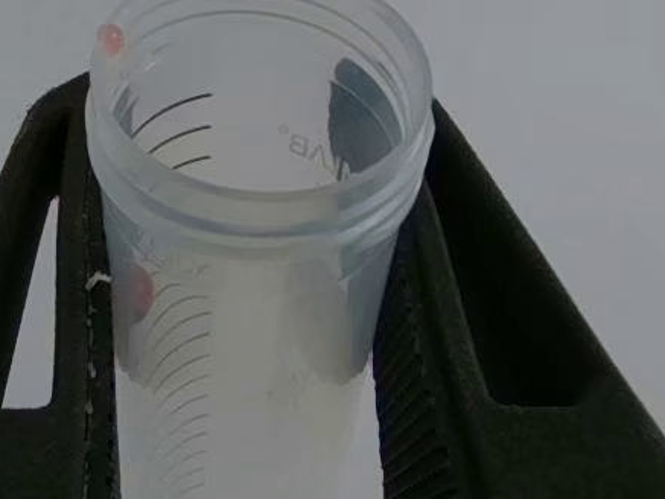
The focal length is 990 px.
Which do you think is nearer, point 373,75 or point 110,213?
point 110,213

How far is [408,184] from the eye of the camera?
136 mm

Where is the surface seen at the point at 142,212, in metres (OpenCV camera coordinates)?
(-0.025, -0.005, 0.126)

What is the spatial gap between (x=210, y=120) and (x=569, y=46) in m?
0.233

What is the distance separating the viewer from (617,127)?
1.227 feet

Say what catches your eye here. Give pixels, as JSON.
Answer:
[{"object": "test tube", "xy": [259, 193]}]

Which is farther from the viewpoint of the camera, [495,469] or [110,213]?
[110,213]

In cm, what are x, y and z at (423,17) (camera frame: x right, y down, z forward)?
(3.2, -8.4, 36.1)

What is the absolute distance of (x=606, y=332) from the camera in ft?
1.197

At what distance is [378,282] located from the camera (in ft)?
0.466

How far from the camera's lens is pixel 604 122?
373 millimetres

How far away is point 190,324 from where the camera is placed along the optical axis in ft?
0.451

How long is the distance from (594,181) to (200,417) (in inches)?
9.79

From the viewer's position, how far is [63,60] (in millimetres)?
330

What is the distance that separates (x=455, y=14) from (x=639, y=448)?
27.3 cm

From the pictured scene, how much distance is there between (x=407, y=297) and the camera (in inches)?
5.28

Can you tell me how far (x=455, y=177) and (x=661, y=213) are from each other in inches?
9.72
